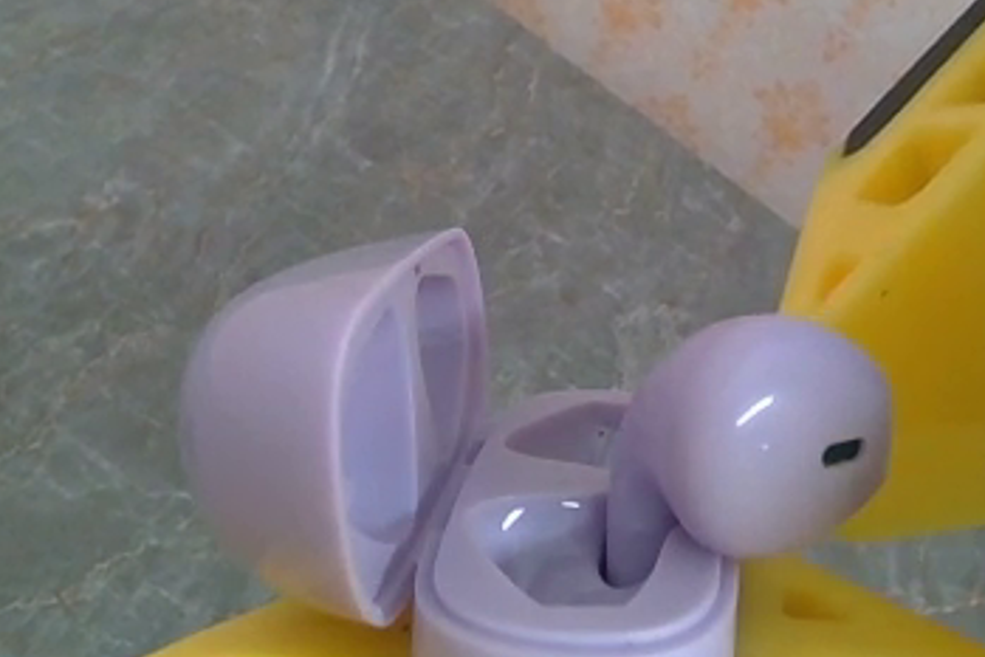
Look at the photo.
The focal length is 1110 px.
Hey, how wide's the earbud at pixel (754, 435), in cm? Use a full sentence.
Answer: The real width of the earbud at pixel (754, 435) is roughly 1.9 centimeters.
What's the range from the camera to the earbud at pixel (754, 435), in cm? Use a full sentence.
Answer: In this image, the depth of the earbud at pixel (754, 435) is roughly 6.7 centimeters.
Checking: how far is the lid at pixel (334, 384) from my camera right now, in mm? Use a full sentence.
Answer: The depth of the lid at pixel (334, 384) is 64 millimeters.
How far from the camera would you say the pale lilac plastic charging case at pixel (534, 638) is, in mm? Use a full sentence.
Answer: The pale lilac plastic charging case at pixel (534, 638) sits 61 millimeters from the camera.
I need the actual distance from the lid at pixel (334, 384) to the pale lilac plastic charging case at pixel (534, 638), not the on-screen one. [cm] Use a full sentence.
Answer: The lid at pixel (334, 384) and the pale lilac plastic charging case at pixel (534, 638) are 1.8 centimeters apart.
